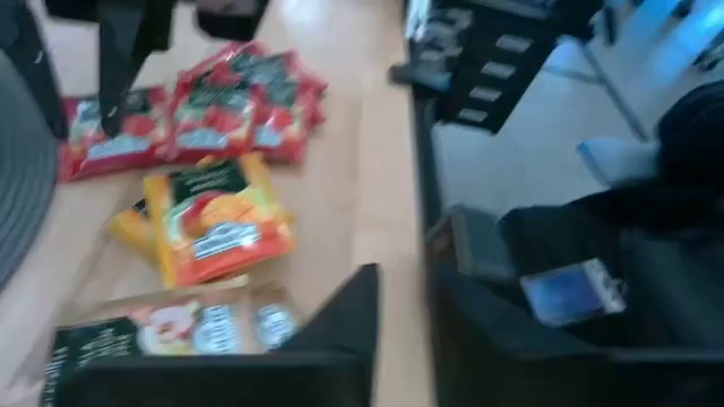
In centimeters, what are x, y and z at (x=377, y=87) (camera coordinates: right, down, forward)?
(1.1, -11.0, 33.5)

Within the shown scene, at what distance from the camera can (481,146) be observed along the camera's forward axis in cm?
158.1

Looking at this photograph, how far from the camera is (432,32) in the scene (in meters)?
0.523

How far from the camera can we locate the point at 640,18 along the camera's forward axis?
330.8 cm

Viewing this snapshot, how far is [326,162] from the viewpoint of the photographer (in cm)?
26.2

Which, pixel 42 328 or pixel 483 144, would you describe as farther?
pixel 483 144

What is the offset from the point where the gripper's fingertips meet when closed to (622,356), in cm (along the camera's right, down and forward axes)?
(1.5, -0.5, -7.4)

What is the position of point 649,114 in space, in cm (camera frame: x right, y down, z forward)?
(168.5, -55.2, 214.3)

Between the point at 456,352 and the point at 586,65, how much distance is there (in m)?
2.896

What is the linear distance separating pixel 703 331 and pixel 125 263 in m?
0.543

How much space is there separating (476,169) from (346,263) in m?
1.363

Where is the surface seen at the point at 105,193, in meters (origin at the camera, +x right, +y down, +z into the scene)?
(-0.150, -0.008, 0.209)

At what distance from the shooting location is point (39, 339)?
0.158 m

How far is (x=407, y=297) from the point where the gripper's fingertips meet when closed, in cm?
10.6

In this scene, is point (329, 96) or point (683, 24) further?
point (683, 24)

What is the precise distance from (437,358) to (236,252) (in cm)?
11.8

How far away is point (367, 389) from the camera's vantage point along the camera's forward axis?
0.068 meters

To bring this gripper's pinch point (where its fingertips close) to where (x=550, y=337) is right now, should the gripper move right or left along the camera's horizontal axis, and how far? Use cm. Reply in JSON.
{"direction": "right", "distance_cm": 2.1}

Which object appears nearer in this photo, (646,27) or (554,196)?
(554,196)

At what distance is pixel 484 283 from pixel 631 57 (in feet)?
11.005

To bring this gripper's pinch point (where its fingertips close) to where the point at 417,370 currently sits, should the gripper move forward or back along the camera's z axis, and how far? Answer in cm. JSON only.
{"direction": "forward", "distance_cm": 7.6}

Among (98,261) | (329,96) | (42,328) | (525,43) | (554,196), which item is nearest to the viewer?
(42,328)

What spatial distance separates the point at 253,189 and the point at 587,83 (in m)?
2.578

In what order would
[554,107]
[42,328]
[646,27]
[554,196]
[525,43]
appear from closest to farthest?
[42,328] < [525,43] < [554,196] < [554,107] < [646,27]

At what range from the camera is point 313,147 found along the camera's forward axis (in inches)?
10.57

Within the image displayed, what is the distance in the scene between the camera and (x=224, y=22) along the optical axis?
21.4cm

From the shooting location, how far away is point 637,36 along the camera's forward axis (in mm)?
2971
